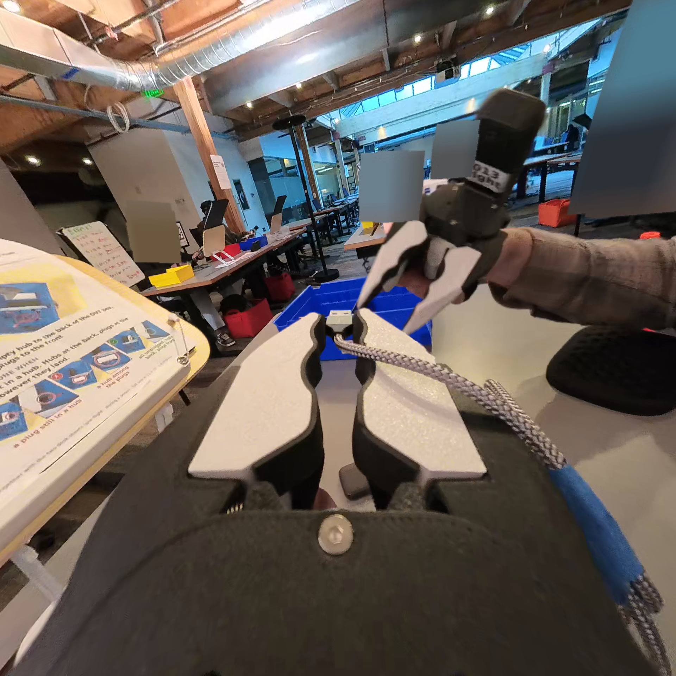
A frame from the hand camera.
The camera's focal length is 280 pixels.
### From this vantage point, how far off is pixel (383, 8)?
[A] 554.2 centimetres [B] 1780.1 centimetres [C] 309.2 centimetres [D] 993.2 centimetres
C

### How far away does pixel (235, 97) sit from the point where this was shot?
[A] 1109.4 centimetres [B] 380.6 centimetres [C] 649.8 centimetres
B

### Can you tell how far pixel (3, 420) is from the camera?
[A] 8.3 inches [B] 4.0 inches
A

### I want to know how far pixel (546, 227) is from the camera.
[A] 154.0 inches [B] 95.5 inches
A

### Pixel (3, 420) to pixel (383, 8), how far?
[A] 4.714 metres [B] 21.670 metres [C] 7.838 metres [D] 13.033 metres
A

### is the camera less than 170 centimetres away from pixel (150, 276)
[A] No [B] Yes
A

